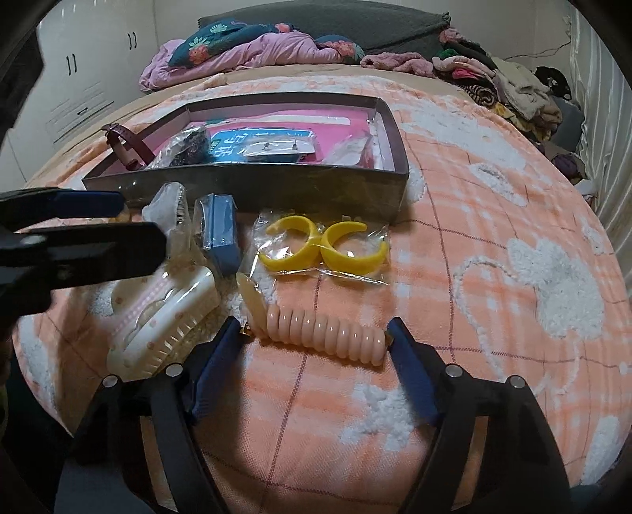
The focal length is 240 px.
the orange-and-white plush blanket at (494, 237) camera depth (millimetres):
142
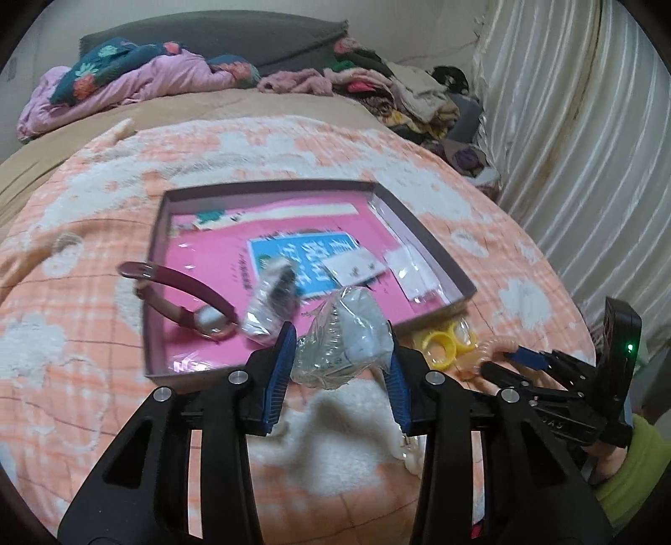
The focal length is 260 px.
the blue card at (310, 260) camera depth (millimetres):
267
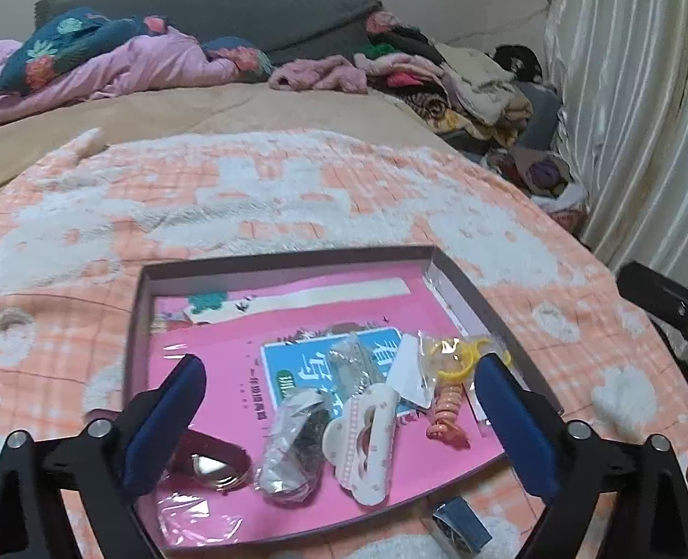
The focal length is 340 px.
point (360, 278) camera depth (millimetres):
343
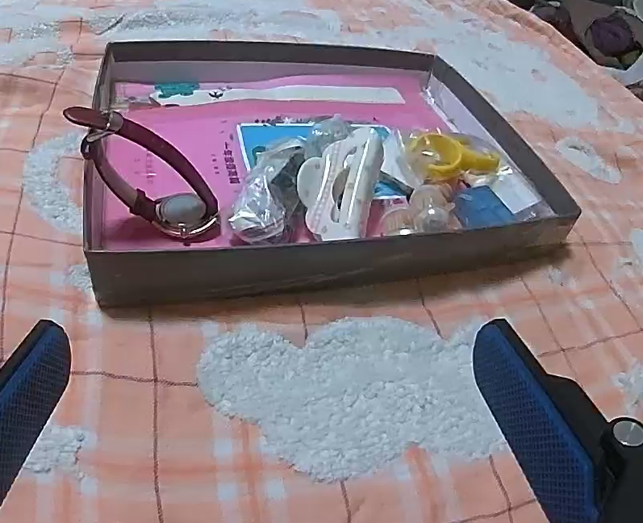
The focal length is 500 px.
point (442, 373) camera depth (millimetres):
251
